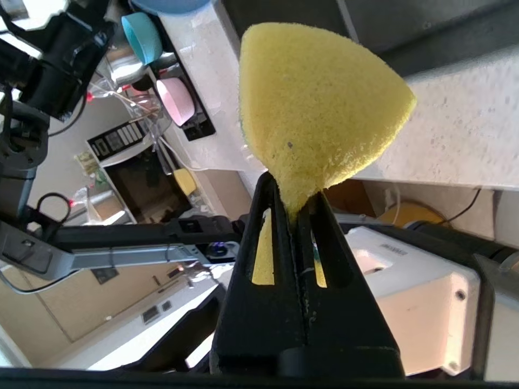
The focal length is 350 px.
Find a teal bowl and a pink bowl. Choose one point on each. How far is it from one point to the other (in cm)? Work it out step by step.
Teal bowl: at (138, 26), depth ~ 81.1 cm
Pink bowl: at (172, 91), depth ~ 86.1 cm
Gap in the image plane ~ 15.5 cm
Depth gap = 86.1 - 81.1 = 5.0 cm
Straight-line distance = sqrt(gap in the image plane**2 + depth gap**2) = sqrt(15.5**2 + 5.0**2) = 16.3 cm
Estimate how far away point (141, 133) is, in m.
1.381
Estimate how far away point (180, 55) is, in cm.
83.6
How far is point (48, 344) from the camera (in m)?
3.015
